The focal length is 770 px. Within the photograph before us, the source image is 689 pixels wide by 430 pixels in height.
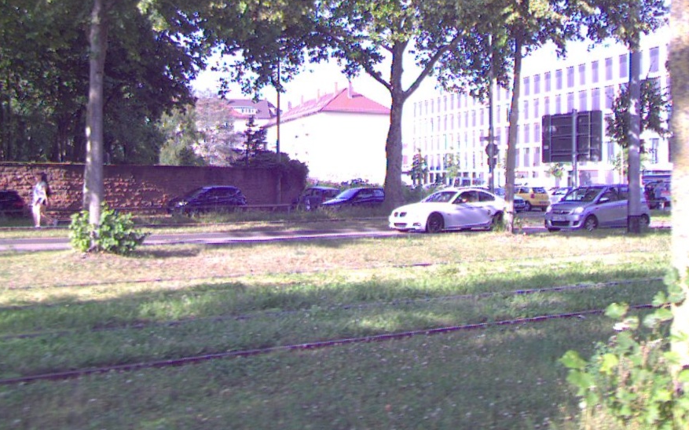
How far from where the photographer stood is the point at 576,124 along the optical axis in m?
33.9

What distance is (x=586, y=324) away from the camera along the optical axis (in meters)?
7.72

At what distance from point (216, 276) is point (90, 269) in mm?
2417

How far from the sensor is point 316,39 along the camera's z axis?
100 ft

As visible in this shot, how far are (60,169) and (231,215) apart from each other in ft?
39.8

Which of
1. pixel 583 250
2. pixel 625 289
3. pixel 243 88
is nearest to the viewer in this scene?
pixel 625 289

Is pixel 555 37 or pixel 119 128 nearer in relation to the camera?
pixel 555 37

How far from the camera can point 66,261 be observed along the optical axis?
11960mm

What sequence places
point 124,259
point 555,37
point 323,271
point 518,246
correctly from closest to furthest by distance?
point 323,271 → point 124,259 → point 518,246 → point 555,37

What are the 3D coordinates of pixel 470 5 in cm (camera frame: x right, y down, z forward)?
(282, -453, 1738)

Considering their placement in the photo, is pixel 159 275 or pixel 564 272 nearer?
pixel 159 275

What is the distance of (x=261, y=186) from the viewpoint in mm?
43425

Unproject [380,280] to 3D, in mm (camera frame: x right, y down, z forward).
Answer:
(456, 800, 10059)

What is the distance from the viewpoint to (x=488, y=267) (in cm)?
1183

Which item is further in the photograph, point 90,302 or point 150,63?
point 150,63

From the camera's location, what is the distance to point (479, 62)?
40.3 metres

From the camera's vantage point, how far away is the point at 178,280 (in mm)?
10029

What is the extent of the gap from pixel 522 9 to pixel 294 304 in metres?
14.4

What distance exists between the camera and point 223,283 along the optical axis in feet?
32.4

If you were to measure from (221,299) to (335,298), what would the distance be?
1.26 metres

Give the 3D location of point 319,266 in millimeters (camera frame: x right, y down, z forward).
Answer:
(-399, 744, 11785)

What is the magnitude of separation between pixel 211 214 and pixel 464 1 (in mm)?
13145

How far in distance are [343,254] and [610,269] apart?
4538 mm
